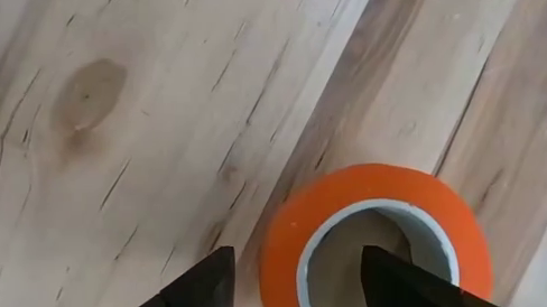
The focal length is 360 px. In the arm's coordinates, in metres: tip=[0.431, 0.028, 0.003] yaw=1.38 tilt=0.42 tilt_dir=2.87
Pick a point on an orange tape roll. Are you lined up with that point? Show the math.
Orange tape roll: at (280, 275)
Going straight down, the gripper lands at: (302, 259)
Offset right in the picture: about -0.007 m
Offset up in the picture: about -0.003 m
Picture right, in the arm's axes = (cos(yaw), sin(yaw)) = (cos(1.38), sin(1.38)) = (0.190, 0.982)
Picture up, in the arm's axes = (-sin(yaw), cos(yaw)) = (-0.982, 0.190)
Move = offset right * picture right + offset up * picture up = -0.007 * (0.190, 0.982) + (-0.003) * (-0.982, 0.190) = (0.002, -0.007) m
Target = tip + move = (0.431, 0.028) + (0.002, -0.007) = (0.433, 0.021) m
Distance to move = sqrt(0.002^2 + (-0.007)^2) = 0.007 m
Lined up (within 0.02 m)? 0.007 < 0.02, so yes
